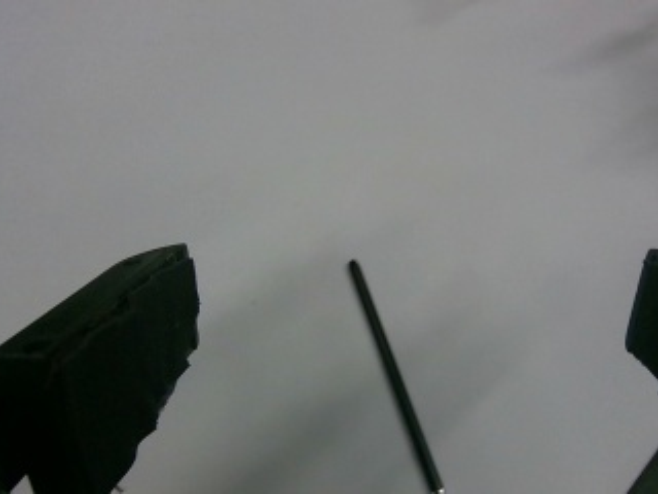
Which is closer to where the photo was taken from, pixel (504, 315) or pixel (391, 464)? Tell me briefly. That's pixel (391, 464).
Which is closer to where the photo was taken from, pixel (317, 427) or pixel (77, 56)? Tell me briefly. That's pixel (317, 427).
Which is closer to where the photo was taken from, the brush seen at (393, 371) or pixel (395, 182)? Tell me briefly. That's the brush seen at (393, 371).
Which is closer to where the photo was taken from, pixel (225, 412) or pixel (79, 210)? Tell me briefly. That's pixel (225, 412).
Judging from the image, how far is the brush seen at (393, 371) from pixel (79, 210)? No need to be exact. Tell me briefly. 19 cm or so.
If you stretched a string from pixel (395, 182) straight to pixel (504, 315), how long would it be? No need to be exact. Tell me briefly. It comes to 10 cm.
